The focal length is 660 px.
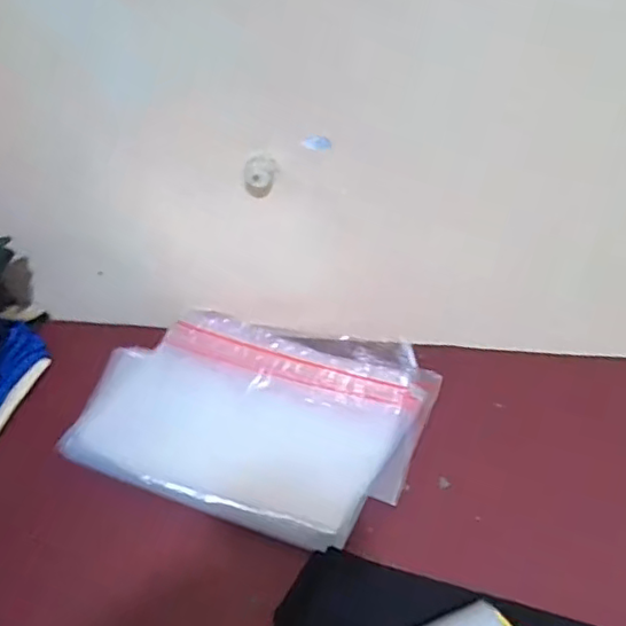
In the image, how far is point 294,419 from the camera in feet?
2.31

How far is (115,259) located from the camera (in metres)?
0.82

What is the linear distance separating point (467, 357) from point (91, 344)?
474 mm

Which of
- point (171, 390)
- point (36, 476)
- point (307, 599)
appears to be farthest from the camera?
point (171, 390)

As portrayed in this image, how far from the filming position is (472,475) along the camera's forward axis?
2.151ft

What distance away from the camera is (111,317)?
34.39 inches

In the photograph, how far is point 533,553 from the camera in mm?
594

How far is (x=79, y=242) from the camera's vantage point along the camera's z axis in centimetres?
80.4

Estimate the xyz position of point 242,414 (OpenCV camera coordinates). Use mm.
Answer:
(-75, 109, 709)

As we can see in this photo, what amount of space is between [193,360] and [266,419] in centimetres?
12.3

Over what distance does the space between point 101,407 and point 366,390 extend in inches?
11.31

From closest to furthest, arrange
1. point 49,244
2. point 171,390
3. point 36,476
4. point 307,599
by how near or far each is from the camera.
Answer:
1. point 307,599
2. point 36,476
3. point 171,390
4. point 49,244

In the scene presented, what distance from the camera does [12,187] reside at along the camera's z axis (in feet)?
2.50

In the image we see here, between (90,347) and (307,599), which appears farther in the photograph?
(90,347)

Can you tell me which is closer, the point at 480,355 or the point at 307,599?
the point at 307,599

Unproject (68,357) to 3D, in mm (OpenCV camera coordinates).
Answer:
(-303, 55, 821)

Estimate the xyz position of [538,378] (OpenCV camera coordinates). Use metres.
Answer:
(0.266, 0.078, 0.782)

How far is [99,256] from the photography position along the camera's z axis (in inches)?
32.07

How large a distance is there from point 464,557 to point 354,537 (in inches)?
3.86

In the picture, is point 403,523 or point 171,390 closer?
point 403,523

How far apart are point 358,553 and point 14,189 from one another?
1.812ft

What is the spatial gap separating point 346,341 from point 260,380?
0.391 ft

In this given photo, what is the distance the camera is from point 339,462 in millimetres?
653
